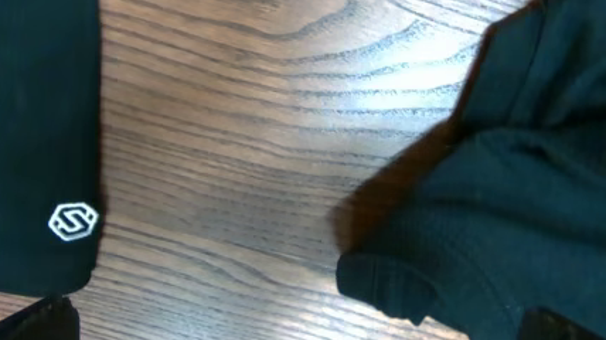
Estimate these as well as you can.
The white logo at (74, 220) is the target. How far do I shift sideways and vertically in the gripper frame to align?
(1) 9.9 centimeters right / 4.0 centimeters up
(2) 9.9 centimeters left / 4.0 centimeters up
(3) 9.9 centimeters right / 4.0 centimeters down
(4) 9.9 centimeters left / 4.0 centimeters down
4
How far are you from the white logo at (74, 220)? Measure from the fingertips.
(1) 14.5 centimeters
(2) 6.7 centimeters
1
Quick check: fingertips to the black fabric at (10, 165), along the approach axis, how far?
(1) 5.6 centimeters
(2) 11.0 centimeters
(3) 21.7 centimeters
2
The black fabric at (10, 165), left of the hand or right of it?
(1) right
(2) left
2
